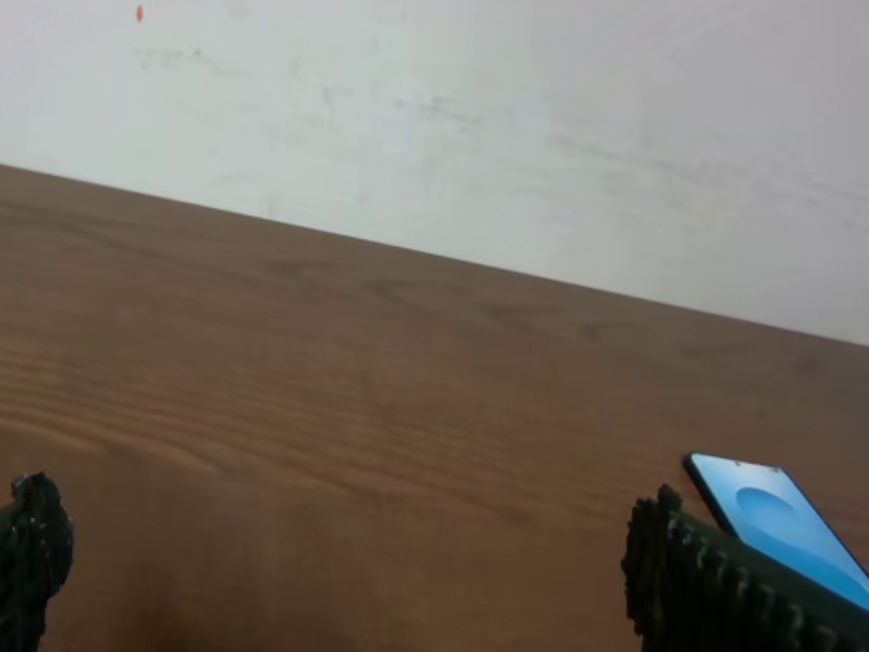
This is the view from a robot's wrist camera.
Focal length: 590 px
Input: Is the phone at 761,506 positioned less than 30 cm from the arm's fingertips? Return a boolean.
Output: false
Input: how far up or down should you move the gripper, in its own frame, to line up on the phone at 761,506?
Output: 19.6 cm down
